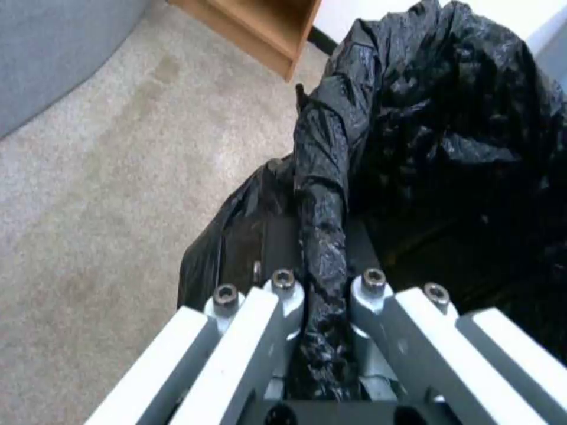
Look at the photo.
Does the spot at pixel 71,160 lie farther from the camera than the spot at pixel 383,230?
Yes
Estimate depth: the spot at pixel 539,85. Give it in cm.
16.2cm
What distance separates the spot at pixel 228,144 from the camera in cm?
65.1cm
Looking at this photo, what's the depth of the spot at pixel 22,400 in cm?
31.1cm
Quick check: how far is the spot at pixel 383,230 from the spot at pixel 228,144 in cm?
49.1cm
